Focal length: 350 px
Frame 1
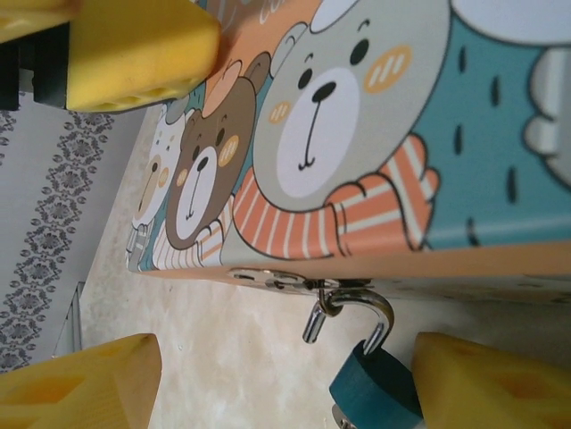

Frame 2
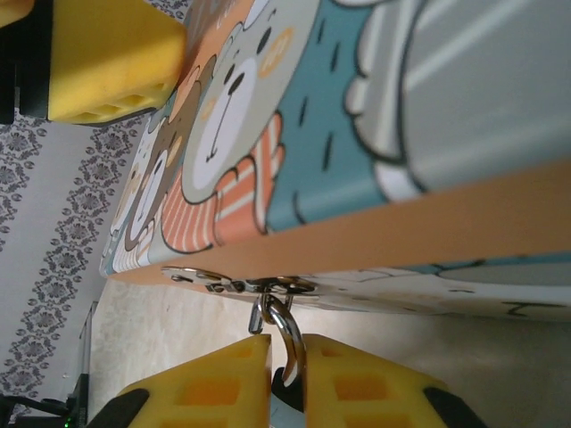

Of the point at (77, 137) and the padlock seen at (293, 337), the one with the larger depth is the point at (77, 137).
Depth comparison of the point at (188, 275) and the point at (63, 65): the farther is the point at (63, 65).
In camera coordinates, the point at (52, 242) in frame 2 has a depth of twenty-five inches.
